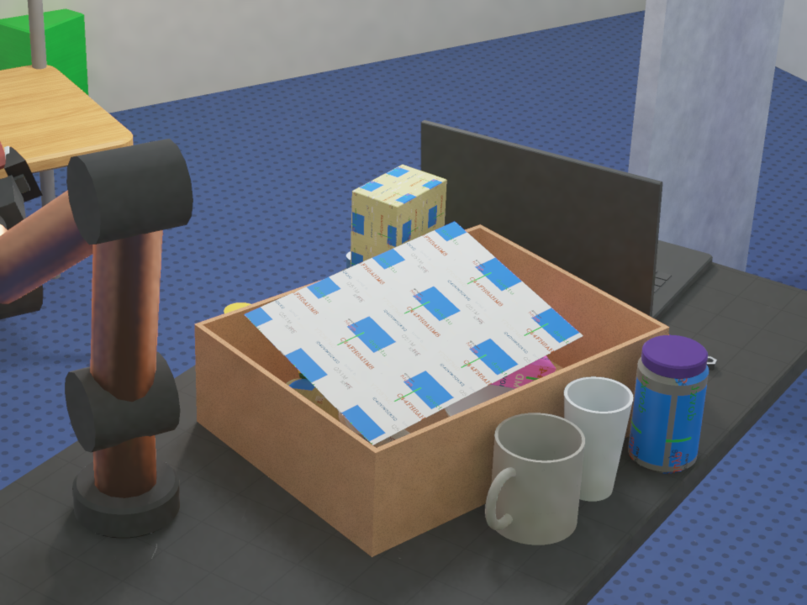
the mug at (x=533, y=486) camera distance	1.70 meters
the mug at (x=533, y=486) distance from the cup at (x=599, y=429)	0.10 meters
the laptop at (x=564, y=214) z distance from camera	2.09 meters
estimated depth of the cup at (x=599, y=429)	1.75 meters
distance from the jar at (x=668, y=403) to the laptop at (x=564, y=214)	0.36 meters
